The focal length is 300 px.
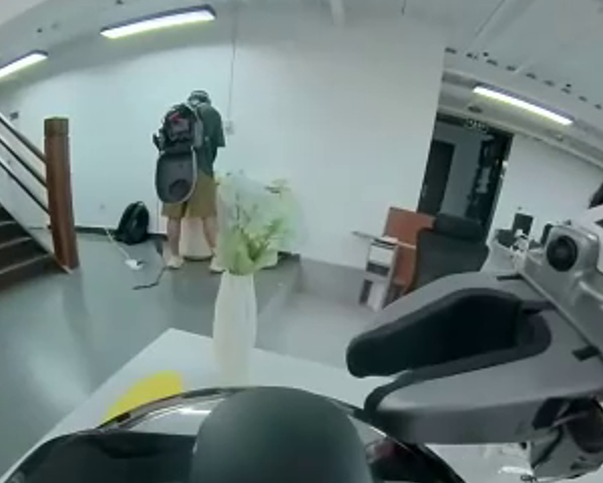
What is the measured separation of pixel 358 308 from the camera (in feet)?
9.161

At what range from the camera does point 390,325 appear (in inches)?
5.73

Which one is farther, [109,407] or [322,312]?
[322,312]

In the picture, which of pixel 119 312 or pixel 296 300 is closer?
pixel 119 312

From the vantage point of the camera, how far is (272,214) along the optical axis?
0.384 meters

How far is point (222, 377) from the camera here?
47.9 centimetres

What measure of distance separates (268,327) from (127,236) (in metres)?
2.217

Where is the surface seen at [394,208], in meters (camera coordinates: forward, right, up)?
(2.968, 0.889, 0.336)

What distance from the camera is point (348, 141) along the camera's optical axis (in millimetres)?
2974

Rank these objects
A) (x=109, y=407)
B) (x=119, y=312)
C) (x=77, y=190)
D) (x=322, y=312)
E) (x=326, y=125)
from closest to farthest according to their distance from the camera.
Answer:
(x=109, y=407) → (x=119, y=312) → (x=322, y=312) → (x=326, y=125) → (x=77, y=190)

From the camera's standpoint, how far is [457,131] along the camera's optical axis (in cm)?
583.3

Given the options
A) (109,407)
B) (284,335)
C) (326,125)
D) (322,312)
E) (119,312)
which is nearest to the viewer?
(109,407)

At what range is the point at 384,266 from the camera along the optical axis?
8.663 ft

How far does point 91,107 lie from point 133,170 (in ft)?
3.360

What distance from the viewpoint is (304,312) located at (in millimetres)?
2512

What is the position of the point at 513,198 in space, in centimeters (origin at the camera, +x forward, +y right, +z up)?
(494.7, 364.1, 92.4)

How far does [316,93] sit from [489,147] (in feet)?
13.649

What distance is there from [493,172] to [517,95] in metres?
2.172

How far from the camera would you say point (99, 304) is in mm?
1770

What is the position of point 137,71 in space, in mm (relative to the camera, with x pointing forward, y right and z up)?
(3139, -1745, 2012)

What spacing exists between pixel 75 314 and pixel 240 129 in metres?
2.305

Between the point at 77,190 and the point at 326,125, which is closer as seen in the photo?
the point at 326,125

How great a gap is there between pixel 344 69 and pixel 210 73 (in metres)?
1.315
